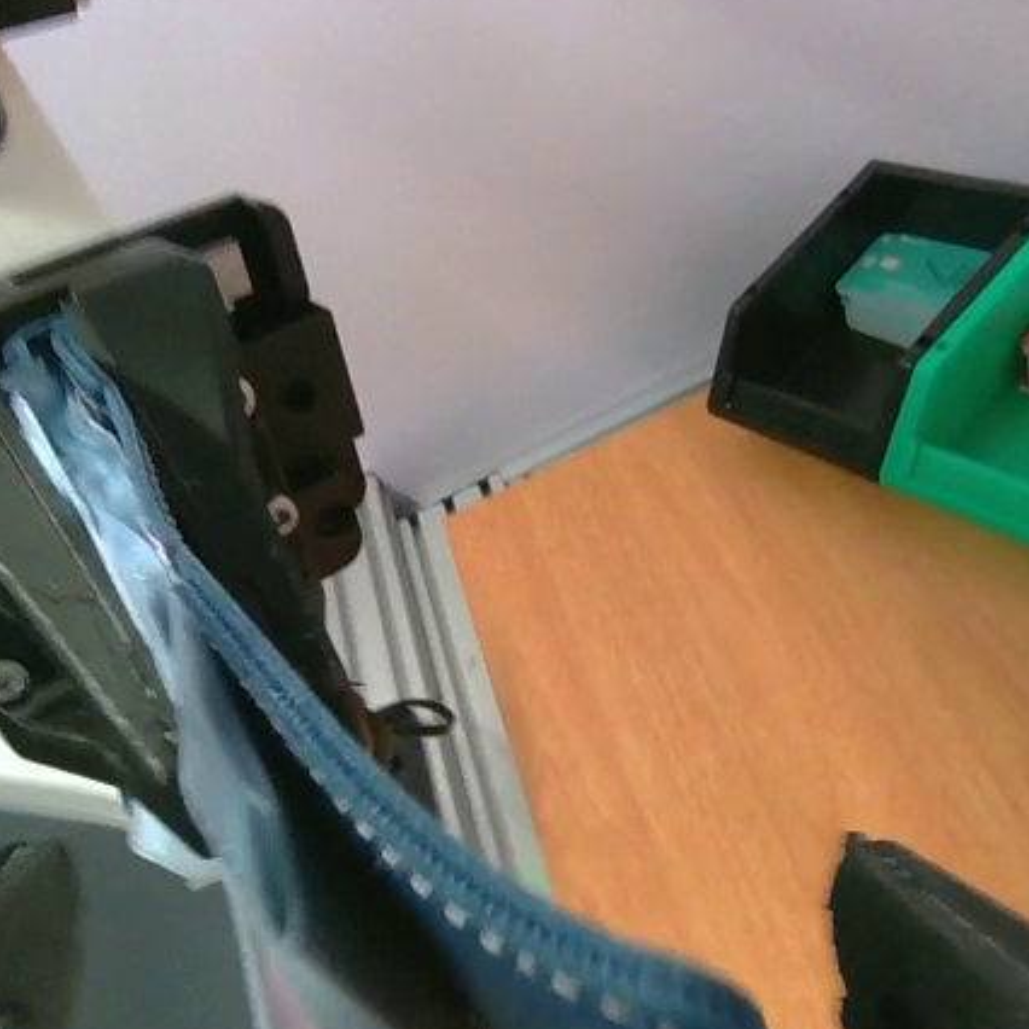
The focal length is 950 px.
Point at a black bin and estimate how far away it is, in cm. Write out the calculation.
Location: (800, 380)
Edges: (775, 436), (949, 174)
Size in pixels = sqrt((949 - 775)^2 + (436 - 174)^2) = 315 px
Actual size: about 18.7 cm
Depth = focal length * actual size / size in pixels = 950 * 18.7 / 315 = 56.4 cm
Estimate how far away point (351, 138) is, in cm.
55.2
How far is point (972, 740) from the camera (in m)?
0.44
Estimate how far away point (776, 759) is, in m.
0.48
